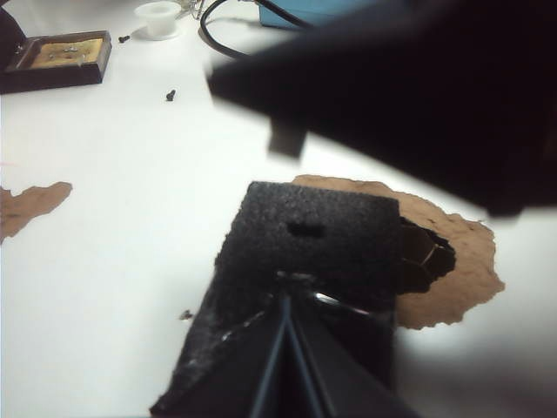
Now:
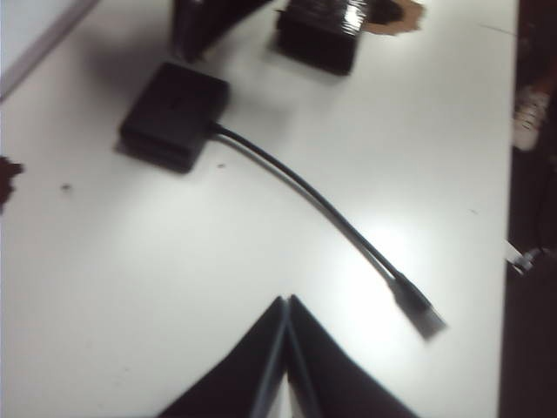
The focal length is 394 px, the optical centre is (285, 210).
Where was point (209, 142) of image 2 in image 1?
out of view
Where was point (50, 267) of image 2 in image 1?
out of view
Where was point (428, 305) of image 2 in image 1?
out of view
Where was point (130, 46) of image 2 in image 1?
out of view
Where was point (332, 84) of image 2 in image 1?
out of view
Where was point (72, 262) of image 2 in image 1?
out of view
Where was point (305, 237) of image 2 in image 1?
out of view
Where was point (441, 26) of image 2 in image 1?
[509, 293]
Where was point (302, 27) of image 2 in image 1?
out of view
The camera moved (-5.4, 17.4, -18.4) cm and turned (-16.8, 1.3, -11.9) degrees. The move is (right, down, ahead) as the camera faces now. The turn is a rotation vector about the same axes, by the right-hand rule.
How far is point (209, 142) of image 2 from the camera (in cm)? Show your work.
Same point in image 1: out of view, so can't triangulate
Depth: about 27.8 cm
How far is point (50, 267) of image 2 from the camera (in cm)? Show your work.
Same point in image 1: out of view, so can't triangulate
Depth: about 23.0 cm
